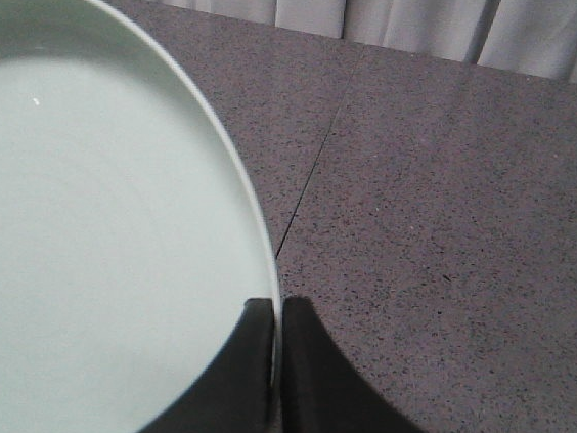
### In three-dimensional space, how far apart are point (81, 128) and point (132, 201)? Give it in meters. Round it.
About 0.03 meters apart.

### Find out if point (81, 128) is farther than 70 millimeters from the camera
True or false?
True

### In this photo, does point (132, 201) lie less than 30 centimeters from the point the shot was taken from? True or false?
True

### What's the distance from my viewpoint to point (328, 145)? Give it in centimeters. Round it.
Roughly 49 centimeters from the viewpoint.

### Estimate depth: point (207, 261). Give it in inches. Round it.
6 inches from the camera.

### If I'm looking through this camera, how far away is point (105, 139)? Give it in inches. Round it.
Close to 6 inches.

